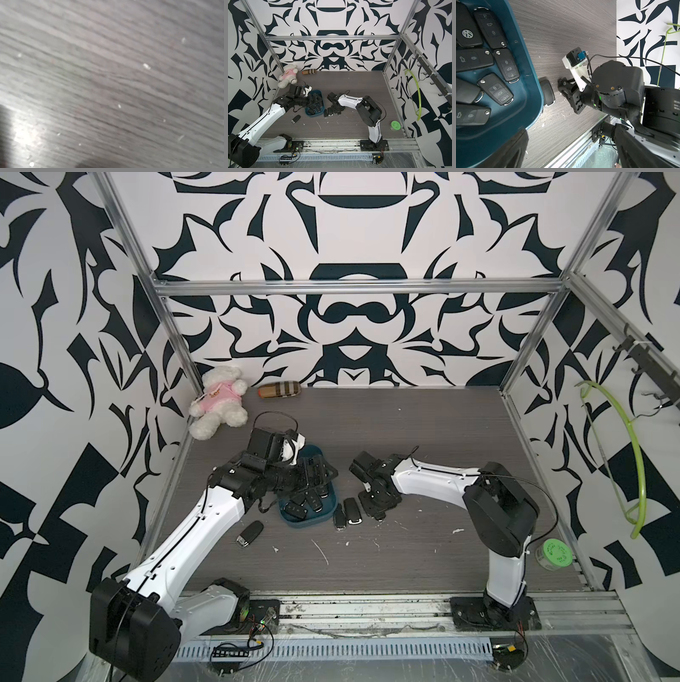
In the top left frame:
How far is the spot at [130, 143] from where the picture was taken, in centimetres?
8.1 centimetres, roughly.

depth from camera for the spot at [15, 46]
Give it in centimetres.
7.1 centimetres.

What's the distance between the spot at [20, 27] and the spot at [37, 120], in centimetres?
About 3.5 centimetres apart.

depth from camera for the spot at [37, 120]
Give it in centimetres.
Estimated at 7.6 centimetres.

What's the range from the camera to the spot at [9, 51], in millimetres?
I'd estimate 71 millimetres.

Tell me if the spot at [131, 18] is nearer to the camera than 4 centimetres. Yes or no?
no

